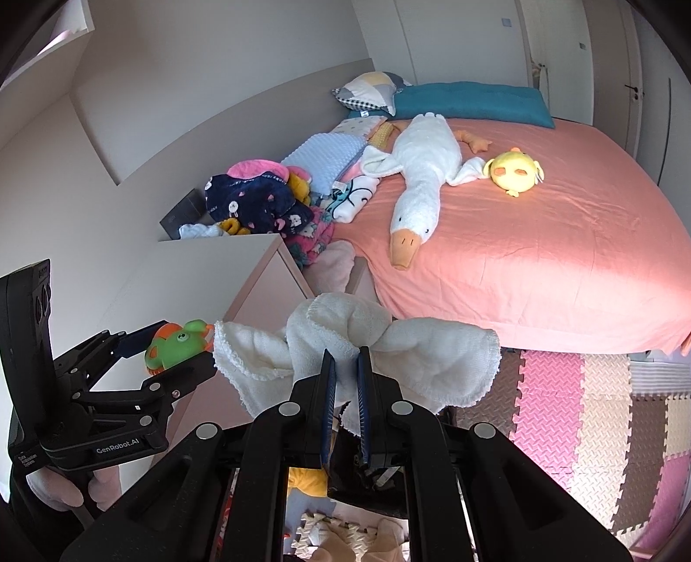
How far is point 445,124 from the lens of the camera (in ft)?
3.085

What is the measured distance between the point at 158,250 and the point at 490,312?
3.242ft

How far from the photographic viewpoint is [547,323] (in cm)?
67.0

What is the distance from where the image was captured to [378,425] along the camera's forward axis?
70 mm

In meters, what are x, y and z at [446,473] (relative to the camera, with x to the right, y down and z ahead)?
(0.023, 0.044, 0.047)

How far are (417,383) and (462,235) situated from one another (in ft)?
2.204

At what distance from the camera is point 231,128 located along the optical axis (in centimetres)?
81.7

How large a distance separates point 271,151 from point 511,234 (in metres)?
0.978

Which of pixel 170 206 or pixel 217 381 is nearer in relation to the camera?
pixel 217 381

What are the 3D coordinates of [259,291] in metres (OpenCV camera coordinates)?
(-0.134, 0.016, 0.401)

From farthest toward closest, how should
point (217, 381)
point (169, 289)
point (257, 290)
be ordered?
point (169, 289)
point (257, 290)
point (217, 381)

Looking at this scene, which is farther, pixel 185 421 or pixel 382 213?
pixel 382 213

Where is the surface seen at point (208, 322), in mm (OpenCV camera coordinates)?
(-194, 57, 341)

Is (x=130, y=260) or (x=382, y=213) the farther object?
(x=382, y=213)

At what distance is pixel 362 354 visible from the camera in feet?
0.350

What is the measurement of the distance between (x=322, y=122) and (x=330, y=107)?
0.571 feet

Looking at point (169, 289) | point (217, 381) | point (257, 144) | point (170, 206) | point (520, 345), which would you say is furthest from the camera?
point (257, 144)

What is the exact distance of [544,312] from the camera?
25.65 inches

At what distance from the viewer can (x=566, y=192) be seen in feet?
2.288

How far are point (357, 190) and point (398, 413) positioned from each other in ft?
2.883

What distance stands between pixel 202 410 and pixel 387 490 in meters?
0.658

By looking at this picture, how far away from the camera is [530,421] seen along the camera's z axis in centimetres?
65.6

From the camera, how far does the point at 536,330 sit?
0.716 meters
